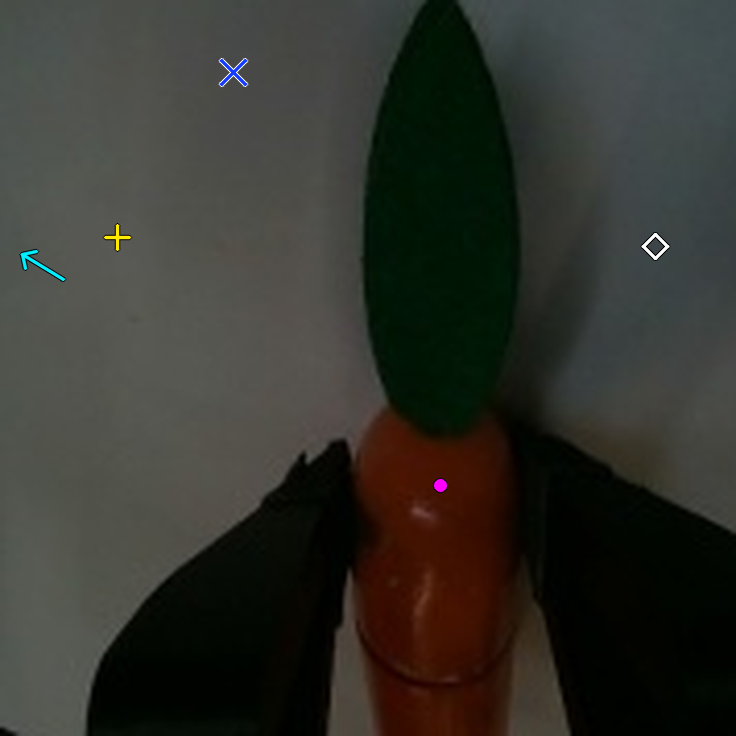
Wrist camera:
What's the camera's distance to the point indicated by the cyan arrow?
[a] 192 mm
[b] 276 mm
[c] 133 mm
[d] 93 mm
a
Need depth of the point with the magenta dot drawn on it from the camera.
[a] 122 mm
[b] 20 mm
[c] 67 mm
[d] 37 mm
a
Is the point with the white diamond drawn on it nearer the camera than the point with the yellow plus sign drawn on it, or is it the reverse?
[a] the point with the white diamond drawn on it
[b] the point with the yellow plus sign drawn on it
a
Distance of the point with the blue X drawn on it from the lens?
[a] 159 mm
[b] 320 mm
a
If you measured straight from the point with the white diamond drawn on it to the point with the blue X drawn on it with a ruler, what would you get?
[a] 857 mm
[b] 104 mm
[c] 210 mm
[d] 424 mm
b
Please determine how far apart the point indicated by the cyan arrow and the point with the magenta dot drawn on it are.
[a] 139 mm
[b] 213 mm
a
